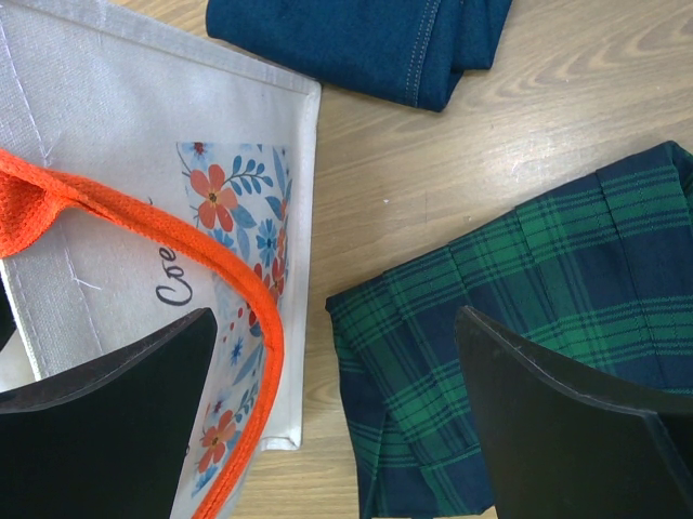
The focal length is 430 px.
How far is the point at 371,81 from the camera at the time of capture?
31.8 cm

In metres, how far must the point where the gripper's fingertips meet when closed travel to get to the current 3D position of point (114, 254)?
0.099

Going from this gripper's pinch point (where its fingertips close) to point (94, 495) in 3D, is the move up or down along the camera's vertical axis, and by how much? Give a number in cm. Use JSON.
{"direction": "down", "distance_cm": 2.5}

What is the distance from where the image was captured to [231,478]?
0.809 feet

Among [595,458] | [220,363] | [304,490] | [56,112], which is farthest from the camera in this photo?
[304,490]

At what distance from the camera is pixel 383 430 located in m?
0.350

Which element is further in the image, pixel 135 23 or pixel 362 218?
pixel 362 218

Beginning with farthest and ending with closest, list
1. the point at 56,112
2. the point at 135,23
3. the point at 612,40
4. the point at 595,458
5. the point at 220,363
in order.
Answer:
1. the point at 612,40
2. the point at 220,363
3. the point at 135,23
4. the point at 56,112
5. the point at 595,458

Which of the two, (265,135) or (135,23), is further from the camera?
(265,135)

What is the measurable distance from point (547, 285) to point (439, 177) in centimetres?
11.7

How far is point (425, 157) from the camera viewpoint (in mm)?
344

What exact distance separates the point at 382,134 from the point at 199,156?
0.167 m

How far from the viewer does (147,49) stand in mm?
203

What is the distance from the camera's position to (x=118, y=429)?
0.088 metres

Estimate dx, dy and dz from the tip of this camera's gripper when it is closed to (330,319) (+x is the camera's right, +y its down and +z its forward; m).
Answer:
(-0.010, 0.030, 0.215)

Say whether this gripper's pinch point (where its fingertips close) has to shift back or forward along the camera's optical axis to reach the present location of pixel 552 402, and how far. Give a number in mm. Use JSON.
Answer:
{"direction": "back", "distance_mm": 71}

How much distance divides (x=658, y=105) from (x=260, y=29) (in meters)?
0.297

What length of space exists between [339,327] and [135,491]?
0.867ft

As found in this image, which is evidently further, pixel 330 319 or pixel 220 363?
pixel 330 319

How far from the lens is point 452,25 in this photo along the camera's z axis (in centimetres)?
29.0

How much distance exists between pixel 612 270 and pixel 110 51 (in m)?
0.315

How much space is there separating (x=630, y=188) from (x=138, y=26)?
30.1 centimetres

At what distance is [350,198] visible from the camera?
0.367 metres

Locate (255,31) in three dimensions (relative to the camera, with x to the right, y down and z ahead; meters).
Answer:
(-0.075, -0.182, 0.334)

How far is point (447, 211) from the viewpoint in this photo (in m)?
0.344

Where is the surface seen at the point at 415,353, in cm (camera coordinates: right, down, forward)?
(5.1, 7.1, 33.2)

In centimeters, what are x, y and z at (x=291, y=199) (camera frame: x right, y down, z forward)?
(-4.8, -5.2, 35.5)
